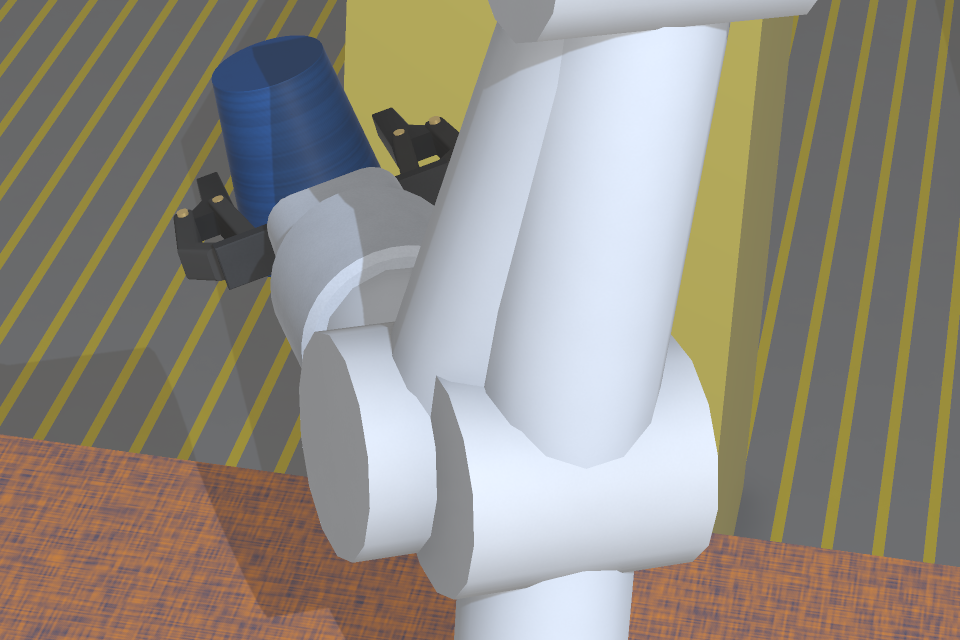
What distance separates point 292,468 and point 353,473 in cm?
149.9

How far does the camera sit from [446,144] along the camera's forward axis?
1.284m

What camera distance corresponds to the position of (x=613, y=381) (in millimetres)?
1025

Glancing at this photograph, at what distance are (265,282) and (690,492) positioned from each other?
179.3 centimetres

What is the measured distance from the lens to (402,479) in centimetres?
106.2

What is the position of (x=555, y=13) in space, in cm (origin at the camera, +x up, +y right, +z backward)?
(8.6, 2.1, -91.2)

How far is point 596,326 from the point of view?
1.008 metres

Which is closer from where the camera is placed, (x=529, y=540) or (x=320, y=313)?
(x=529, y=540)

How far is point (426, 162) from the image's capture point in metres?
2.063

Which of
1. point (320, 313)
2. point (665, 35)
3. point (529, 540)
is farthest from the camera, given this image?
point (320, 313)

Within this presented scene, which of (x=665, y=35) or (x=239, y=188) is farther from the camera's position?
(x=239, y=188)

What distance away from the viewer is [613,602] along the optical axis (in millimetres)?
1085

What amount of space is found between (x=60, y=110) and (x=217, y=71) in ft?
5.963

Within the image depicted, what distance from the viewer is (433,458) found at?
106.4 centimetres

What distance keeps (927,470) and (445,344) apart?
1.618m

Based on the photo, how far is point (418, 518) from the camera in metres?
1.072

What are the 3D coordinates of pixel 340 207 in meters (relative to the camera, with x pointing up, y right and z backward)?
(0.041, -0.051, -1.191)

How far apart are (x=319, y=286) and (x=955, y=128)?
6.867 ft

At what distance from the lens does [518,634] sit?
1.082 meters

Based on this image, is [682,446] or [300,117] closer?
[682,446]

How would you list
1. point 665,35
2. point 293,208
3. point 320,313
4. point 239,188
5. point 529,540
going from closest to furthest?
point 665,35, point 529,540, point 320,313, point 293,208, point 239,188

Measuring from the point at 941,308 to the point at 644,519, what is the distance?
1833 mm

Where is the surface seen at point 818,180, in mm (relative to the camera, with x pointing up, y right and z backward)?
(131, 317, -3062)
